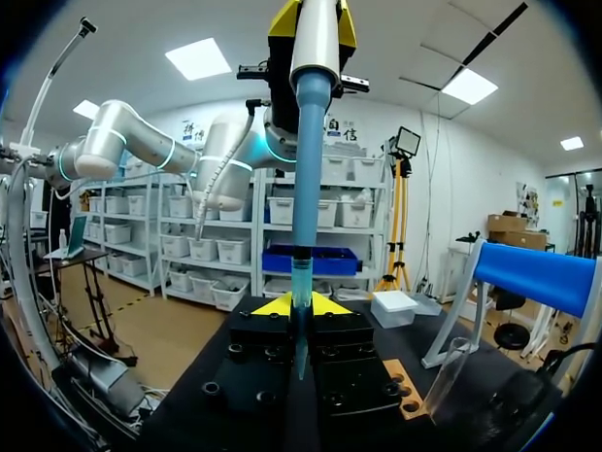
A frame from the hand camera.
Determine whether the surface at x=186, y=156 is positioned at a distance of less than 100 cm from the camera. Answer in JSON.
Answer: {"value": true}
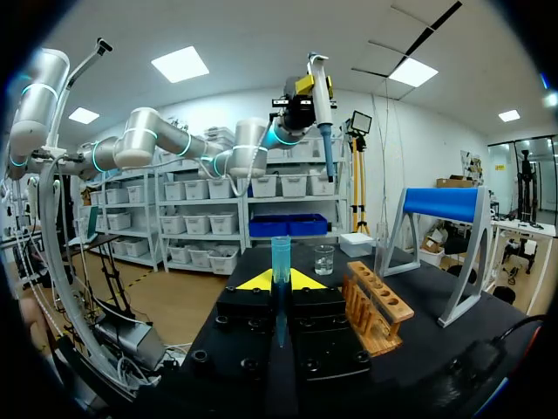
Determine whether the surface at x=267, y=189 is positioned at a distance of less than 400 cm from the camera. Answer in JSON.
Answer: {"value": true}
